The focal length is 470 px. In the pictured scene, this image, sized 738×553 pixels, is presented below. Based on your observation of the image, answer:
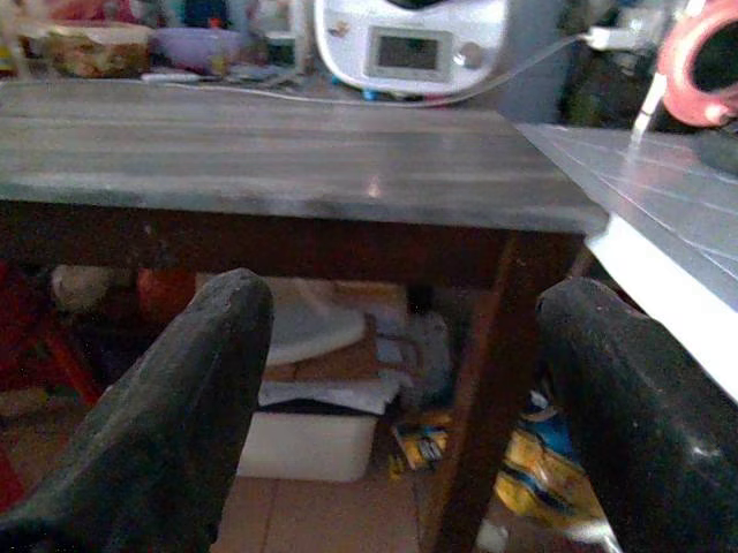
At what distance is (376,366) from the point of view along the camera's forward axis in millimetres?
832

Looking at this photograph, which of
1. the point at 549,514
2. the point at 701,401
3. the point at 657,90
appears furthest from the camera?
the point at 549,514

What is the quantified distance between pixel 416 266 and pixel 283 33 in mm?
612

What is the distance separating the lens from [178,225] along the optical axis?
0.395 meters

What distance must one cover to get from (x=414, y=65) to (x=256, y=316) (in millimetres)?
661

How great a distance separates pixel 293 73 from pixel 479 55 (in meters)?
0.312

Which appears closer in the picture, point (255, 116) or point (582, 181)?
point (582, 181)

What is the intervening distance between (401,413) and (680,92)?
654mm

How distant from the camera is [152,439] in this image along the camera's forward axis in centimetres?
5.7

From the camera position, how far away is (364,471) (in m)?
0.928

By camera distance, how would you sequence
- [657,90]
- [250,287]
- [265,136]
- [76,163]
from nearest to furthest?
1. [250,287]
2. [76,163]
3. [265,136]
4. [657,90]

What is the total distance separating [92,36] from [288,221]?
510 mm

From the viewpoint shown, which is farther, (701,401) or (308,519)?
(308,519)

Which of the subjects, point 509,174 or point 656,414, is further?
point 509,174

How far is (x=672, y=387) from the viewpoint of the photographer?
6.3 cm

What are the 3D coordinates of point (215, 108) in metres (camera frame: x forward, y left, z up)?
(0.576, 0.193, 0.201)

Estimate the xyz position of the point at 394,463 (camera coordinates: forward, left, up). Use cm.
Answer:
(93.9, -4.8, -38.8)

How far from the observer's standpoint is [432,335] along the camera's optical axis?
1040mm

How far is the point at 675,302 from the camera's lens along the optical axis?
0.933ft

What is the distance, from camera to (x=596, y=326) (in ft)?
0.257

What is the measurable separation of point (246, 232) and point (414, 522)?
2.297 feet

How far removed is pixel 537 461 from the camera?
757 millimetres

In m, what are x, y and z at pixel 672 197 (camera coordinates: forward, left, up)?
(0.402, -0.261, 0.064)
